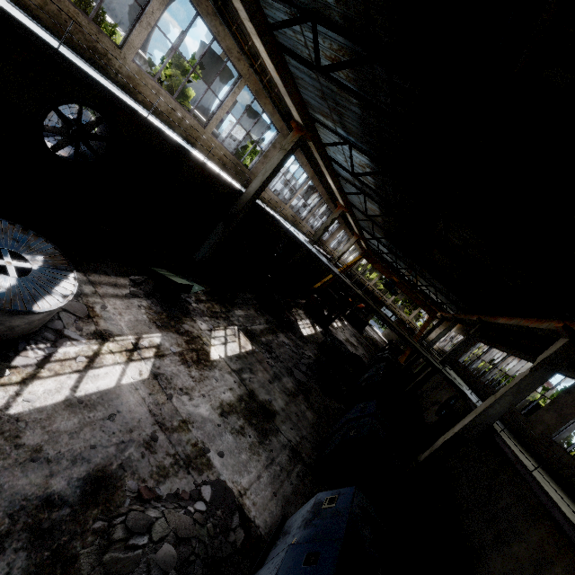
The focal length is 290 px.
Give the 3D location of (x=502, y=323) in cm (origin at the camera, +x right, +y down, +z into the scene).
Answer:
(1116, 189, 1491)

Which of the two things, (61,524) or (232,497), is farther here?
(232,497)

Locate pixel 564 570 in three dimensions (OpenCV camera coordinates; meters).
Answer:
(6.77, 6.93, 7.03)

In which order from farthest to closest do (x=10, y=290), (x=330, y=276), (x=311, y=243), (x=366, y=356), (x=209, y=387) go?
(x=330, y=276) > (x=366, y=356) > (x=311, y=243) > (x=209, y=387) > (x=10, y=290)

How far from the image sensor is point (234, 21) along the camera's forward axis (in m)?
10.2

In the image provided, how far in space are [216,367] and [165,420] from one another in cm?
269

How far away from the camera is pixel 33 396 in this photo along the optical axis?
4.50 meters

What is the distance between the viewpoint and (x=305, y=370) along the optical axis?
13.0 meters

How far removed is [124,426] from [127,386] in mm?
893

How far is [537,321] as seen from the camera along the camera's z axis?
11586 millimetres

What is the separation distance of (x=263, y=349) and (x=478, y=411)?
25.4ft

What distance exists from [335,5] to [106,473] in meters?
11.6

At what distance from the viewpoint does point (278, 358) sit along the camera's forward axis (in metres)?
12.0

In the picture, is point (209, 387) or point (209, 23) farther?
point (209, 23)

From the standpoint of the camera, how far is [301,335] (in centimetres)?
1602

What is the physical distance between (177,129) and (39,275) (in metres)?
9.05

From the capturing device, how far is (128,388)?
19.2 ft

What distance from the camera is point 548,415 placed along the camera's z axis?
1180 centimetres

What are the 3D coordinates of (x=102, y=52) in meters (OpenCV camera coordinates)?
(-5.46, -6.95, 8.50)

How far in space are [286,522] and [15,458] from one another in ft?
15.9

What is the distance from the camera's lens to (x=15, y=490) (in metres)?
3.57

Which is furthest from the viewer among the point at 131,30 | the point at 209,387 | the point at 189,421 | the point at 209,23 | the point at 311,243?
the point at 311,243

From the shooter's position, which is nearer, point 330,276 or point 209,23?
point 209,23
